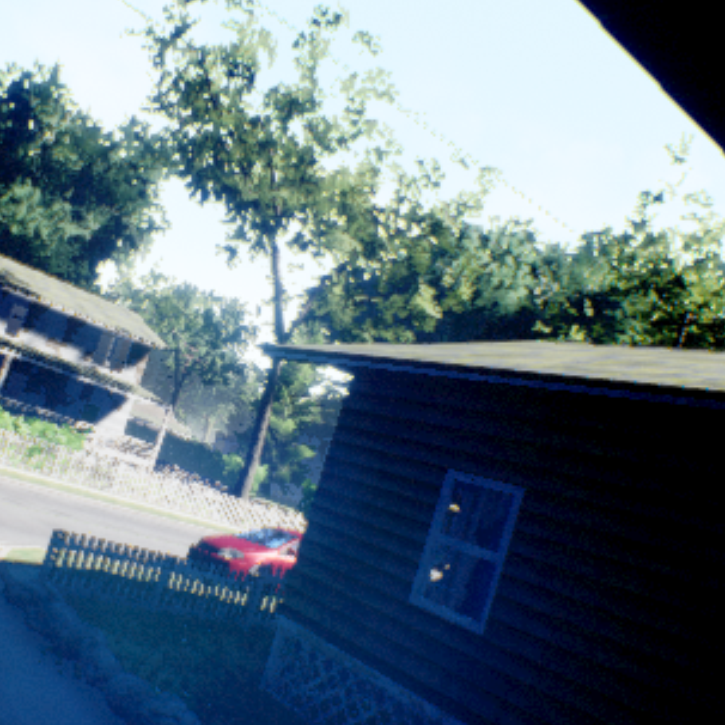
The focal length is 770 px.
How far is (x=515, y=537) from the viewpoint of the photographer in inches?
331

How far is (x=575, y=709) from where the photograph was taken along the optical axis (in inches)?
291

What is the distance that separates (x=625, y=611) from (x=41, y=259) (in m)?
55.8

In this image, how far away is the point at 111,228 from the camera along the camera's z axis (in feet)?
211

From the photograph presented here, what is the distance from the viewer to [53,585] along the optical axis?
1078 centimetres

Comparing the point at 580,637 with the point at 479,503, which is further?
the point at 479,503

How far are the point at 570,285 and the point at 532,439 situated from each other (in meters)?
78.2

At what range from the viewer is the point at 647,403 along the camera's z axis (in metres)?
6.71

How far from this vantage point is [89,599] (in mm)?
11234

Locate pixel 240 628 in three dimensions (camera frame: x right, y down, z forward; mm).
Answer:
(-2185, 4702, 13203)

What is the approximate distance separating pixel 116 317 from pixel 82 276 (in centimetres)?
1412

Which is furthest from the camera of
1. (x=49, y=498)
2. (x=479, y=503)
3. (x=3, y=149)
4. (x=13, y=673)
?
(x=3, y=149)

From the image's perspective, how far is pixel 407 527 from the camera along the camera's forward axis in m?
9.37

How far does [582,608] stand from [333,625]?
324cm

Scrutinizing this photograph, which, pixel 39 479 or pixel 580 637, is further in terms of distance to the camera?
pixel 39 479

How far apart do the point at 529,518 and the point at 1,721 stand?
5546 mm

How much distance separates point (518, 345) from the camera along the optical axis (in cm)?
1322

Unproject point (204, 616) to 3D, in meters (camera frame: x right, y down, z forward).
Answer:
(-2.72, 4.35, 12.68)

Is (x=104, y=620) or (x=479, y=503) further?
(x=479, y=503)

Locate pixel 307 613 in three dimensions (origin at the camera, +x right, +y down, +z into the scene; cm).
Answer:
(-76, 331, 999)

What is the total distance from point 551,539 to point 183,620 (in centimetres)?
685

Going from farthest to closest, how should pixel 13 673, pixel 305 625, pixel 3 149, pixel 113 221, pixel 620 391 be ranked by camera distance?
pixel 113 221
pixel 3 149
pixel 305 625
pixel 13 673
pixel 620 391

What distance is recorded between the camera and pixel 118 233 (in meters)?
60.9
